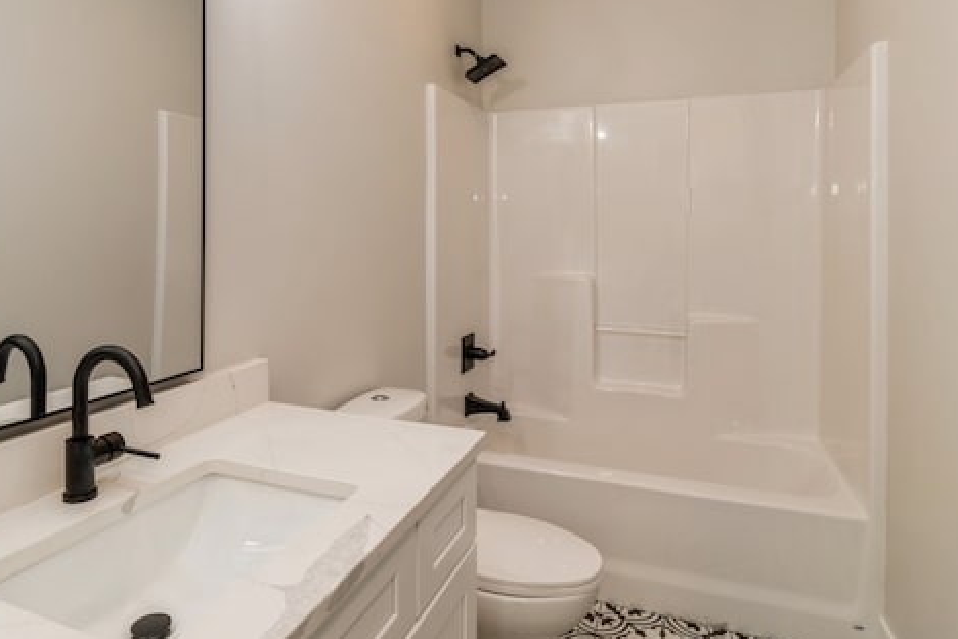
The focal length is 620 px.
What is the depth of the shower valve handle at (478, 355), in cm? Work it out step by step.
Edges: (468, 332), (468, 371)
True span ≈ 17.0 cm
Span in the image = 371 − 332 = 39 px
Depth = focal length × true span / span in the image = 620 × 17.0 / 39 = 270.3 cm
